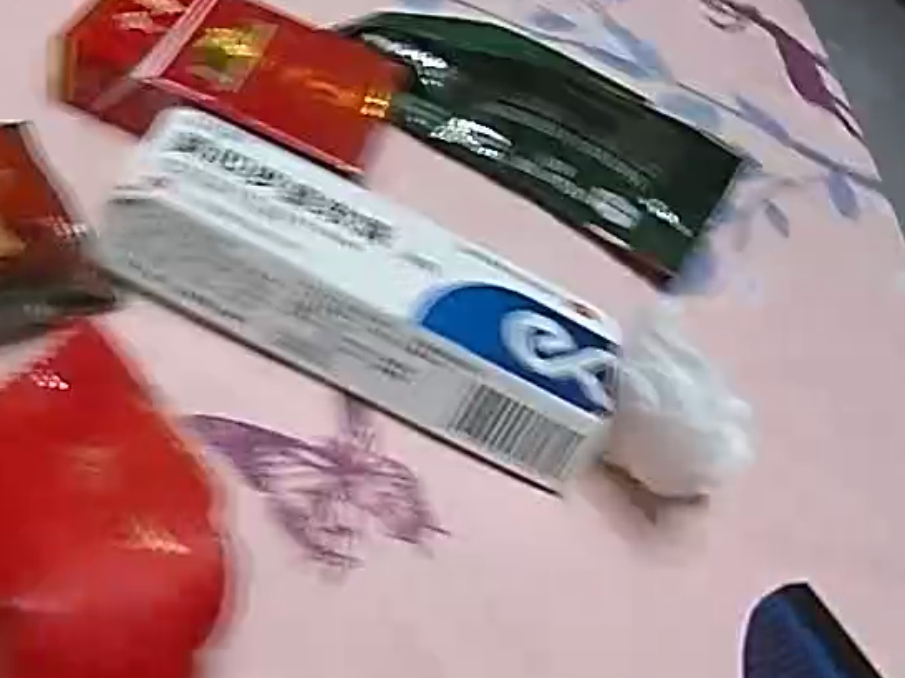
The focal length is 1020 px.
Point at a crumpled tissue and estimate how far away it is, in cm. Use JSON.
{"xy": [678, 411], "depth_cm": 23.3}
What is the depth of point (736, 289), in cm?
33.3
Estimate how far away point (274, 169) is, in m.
0.257
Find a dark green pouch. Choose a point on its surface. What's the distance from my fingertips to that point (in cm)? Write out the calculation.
Where the fingertips would meet: pixel (324, 577), depth ≈ 13.1 cm
Dark green pouch: pixel (564, 133), depth ≈ 31.0 cm
Ahead = object depth - fingertip depth = 31.0 - 13.1 = 17.9 cm
Right of the fingertips ≈ 7.5 cm
Down from the fingertips ≈ -9.1 cm
Straight-line distance = √(ahead² + right² + down²) = √(17.9² + 7.5² + (-9.1)²) = 21.4 cm
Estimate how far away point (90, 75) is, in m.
0.267
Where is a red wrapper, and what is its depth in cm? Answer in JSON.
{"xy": [68, 571], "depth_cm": 16.0}
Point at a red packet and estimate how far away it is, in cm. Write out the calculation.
Location: (217, 55)
Opposite edges: (75, 16), (371, 142)
Span in the image = √((371 - 75)² + (142 - 16)²) = 322 px
Real span ≈ 8.9 cm
Distance from the camera = focal length · real span / span in the image = 1020 · 8.9 / 322 = 28.2 cm
